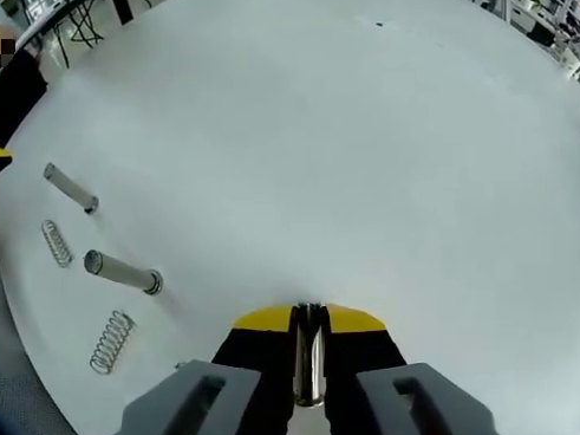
Prompt: Please determine how far apart the point at <479, 56> and the point at <256, 184> are. (in millimeters) Leave out the unit.
Response: 400

Prompt: Please determine how far apart the point at <412, 112> and the point at <370, 268> are. (in millimeters) Leave out the unit.
Response: 145

Prompt: Please determine how far apart the point at <202, 329> and the point at <421, 155> are. (in millimeters) Leave out the unit.
Response: 194

Prompt: please estimate depth for the point at <370, 268>
(in millimeters) Leave out the unit.
Response: 141

Prompt: Please tell me the depth of the point at <412, 112> as seen from the camera. (in millimeters) Leave out the unit.
Response: 188

